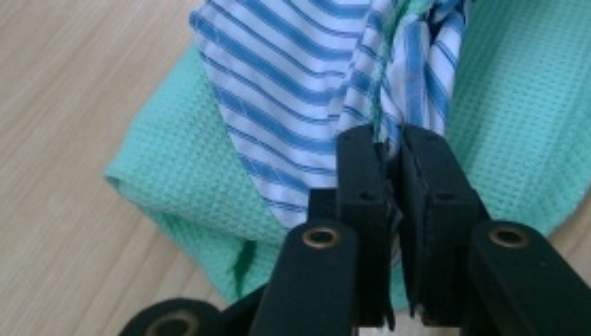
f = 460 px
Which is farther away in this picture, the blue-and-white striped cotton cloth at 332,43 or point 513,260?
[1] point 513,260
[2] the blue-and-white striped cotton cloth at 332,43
[2] the blue-and-white striped cotton cloth at 332,43
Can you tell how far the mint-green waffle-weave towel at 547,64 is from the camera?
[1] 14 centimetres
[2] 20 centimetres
[1] 14 centimetres
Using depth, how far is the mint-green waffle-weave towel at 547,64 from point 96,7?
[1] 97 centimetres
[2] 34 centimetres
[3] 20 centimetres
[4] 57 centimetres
[3] 20 centimetres
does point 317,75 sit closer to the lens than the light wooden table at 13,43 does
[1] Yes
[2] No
[1] Yes
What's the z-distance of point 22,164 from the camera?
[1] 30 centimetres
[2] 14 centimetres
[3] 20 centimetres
[3] 20 centimetres
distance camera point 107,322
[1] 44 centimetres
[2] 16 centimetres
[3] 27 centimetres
[2] 16 centimetres
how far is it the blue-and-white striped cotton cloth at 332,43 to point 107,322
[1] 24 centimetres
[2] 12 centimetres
[2] 12 centimetres
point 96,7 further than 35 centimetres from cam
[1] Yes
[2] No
[2] No
